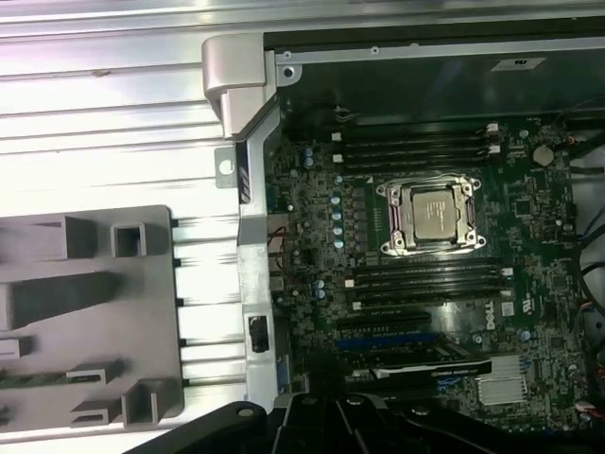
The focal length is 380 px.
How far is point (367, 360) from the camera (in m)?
0.303
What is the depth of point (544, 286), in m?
0.360
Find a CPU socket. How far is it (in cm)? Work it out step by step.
Location: (431, 210)
Edges: (389, 218), (474, 212)
Apparent size = √((474 − 389)² + (218 − 212)²) = 85 px
Physical size ≈ 8.2 cm
Distance from the camera = focal length × physical size / apparent size = 380 × 8.2 / 85 = 36.7 cm
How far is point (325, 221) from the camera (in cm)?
35.9
